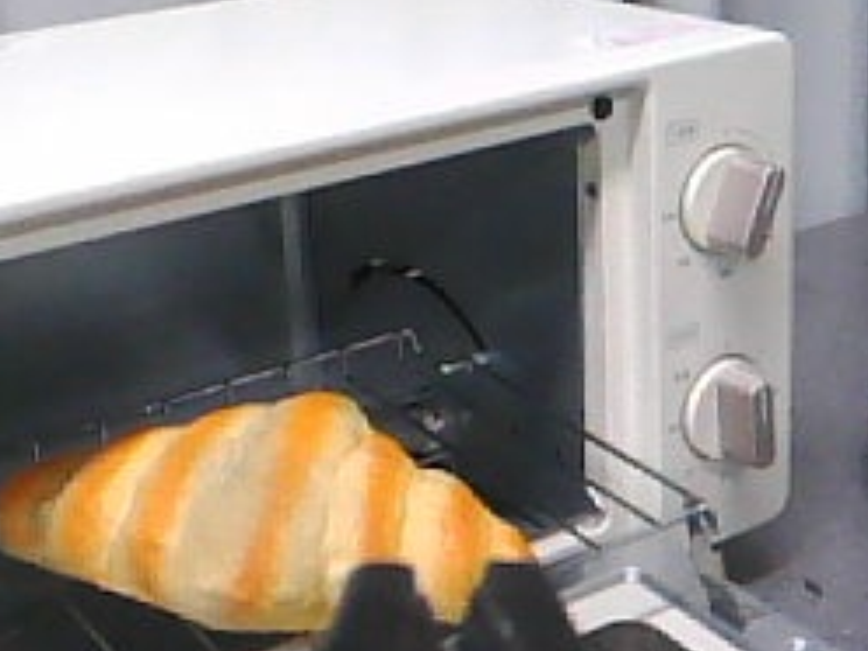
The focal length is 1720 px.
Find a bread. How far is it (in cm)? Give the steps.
Location: (239, 519)
Edges: (255, 403), (266, 626)
Size in pixels = √((266 - 255)² + (626 - 403)²) = 223 px
True size ≈ 6.3 cm
Depth = focal length · true size / size in pixels = 1720 · 6.3 / 223 = 48.6 cm
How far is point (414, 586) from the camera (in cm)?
11.2
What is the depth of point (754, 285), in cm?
57.2
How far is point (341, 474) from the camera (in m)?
0.457
